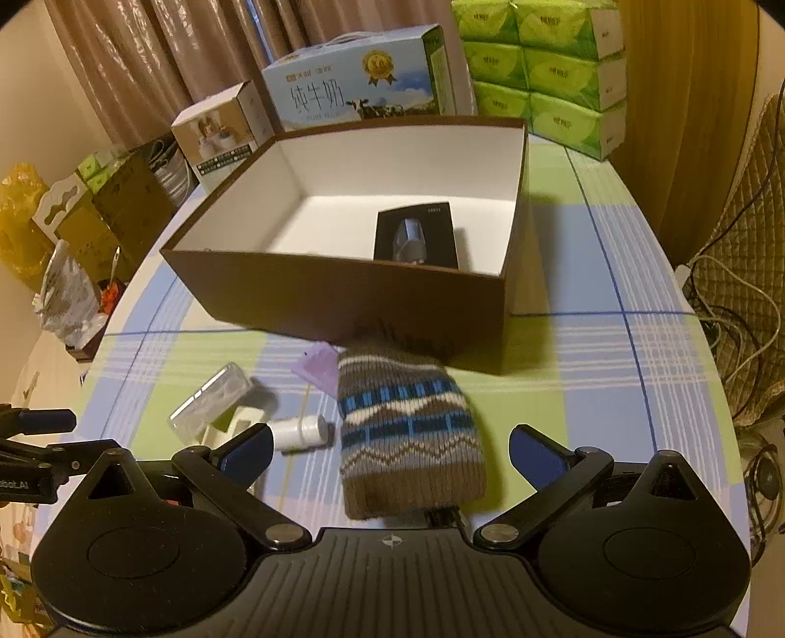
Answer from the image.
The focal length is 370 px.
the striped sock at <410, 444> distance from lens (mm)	220
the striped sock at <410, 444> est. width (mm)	86
